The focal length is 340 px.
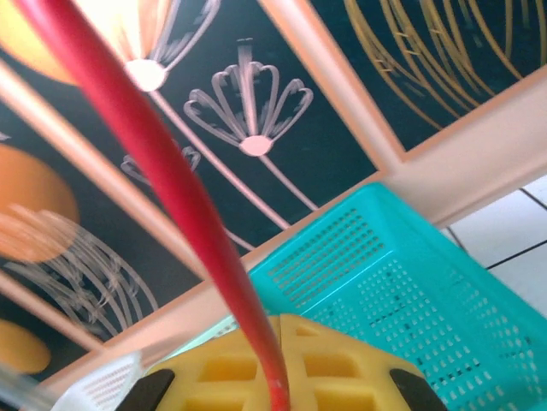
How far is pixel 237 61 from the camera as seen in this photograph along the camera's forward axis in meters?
0.419

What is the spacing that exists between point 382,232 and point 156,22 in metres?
0.406

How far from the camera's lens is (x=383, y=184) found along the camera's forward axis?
0.457m

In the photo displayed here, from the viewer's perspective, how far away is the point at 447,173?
47.1cm

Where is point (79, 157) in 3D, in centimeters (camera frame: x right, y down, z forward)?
(-28.8, -7.6, 49.8)

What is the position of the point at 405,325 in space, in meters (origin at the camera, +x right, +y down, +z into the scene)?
(0.156, 0.138, 0.397)

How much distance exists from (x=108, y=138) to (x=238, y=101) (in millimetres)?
196

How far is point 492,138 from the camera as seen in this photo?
443 millimetres

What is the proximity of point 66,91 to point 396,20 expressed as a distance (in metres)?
0.429

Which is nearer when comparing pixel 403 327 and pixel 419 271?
pixel 403 327

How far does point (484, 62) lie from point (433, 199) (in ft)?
0.611

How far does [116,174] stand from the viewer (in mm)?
508

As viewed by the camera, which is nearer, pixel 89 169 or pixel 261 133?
pixel 261 133

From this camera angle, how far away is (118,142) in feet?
1.581

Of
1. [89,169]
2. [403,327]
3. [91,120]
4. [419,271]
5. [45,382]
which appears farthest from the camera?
[45,382]

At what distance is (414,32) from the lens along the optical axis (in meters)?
0.391

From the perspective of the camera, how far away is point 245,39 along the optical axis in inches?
15.99
